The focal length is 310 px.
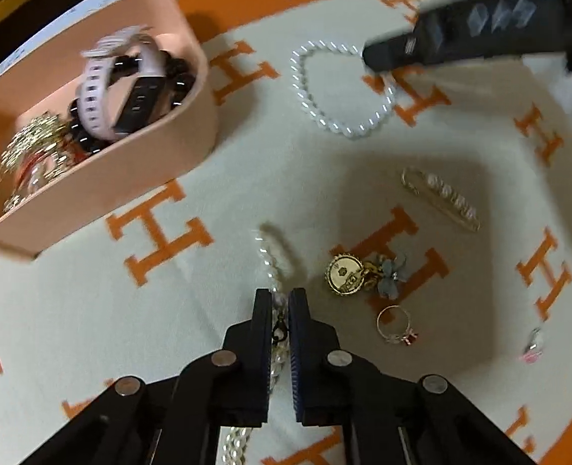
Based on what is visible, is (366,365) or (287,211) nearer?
(366,365)

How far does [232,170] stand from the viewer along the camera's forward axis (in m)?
0.156

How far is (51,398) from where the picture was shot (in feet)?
0.395

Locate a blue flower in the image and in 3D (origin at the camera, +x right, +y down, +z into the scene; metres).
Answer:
(390, 277), at (0.047, 0.020, 0.134)

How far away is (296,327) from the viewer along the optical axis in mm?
95

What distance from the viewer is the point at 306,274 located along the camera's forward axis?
0.469ft

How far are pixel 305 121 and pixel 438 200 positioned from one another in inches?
3.35

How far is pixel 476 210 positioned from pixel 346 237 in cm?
8.2

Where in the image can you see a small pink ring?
(533, 345)

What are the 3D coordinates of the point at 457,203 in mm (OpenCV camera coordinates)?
(95, -15, 151)

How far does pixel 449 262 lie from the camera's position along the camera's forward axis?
0.145 m

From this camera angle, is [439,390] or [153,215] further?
[153,215]

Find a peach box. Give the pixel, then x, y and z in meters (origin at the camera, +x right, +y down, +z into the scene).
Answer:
[84, 202], at (-0.099, -0.014, 0.128)

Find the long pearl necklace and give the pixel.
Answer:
(270, 262)

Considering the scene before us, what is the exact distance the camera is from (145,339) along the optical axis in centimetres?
13.3

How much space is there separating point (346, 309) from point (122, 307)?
0.362 ft

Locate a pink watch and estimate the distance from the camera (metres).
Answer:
(115, 81), 0.170 metres

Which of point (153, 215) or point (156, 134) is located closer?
point (156, 134)

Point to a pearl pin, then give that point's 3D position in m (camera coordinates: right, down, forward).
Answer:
[440, 200], at (0.084, -0.017, 0.153)

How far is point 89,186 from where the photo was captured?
4.72 inches

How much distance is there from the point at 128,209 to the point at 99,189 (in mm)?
25

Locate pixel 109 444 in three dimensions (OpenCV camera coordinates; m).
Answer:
(-0.036, 0.045, 0.045)

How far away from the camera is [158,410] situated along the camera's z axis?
0.203ft
